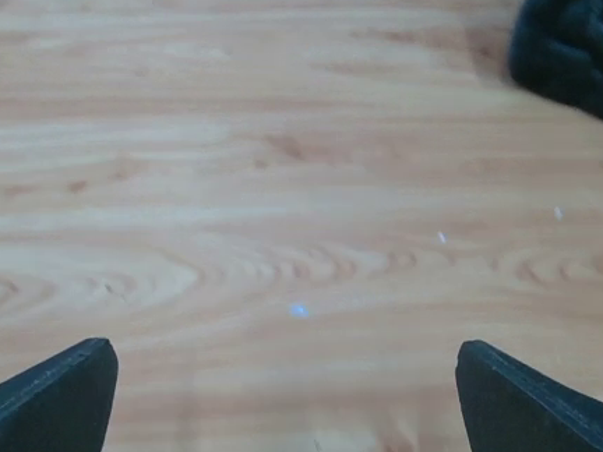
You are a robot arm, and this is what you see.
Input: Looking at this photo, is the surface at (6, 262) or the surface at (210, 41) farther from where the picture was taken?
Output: the surface at (210, 41)
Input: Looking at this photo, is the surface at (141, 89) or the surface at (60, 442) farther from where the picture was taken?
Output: the surface at (141, 89)
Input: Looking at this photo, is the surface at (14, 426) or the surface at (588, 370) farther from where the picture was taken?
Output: the surface at (588, 370)
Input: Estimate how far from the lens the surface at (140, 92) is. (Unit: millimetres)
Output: 361 mm
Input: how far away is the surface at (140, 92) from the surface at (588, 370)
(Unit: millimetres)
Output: 280 mm
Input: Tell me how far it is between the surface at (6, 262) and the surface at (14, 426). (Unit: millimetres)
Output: 206 mm
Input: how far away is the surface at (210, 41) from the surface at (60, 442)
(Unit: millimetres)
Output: 329 mm
